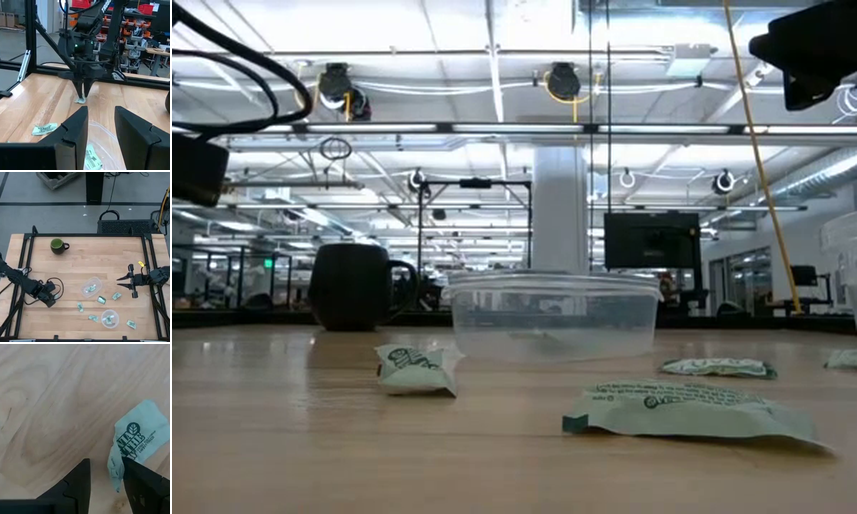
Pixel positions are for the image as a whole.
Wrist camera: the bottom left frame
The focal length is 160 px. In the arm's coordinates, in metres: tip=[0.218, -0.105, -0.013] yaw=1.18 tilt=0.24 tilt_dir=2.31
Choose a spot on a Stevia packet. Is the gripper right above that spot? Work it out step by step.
Stevia packet: pixel (137, 440)
Spot straight below the gripper: (105, 462)
Offset right in the image ≈ 0.022 m
Offset up in the image ≈ 0.015 m
Image right, in the arm's axes = (cos(yaw), sin(yaw)) = (cos(1.18), sin(1.18)) = (0.381, 0.925)
Image up, in the arm's axes = (-sin(yaw), cos(yaw)) = (-0.925, 0.381)
Move = offset right × image right + offset up × image up = 0.022 × (0.381, 0.925) + 0.015 × (-0.925, 0.381) = (-0.005, 0.026) m
New position = tip + move = (0.218, -0.105) + (-0.005, 0.026) = (0.213, -0.079) m
Distance to move = √((-0.005)² + 0.026²) = 0.026 m
Lined up (within 0.02 m)? 0.026 ≥ 0.02, so no
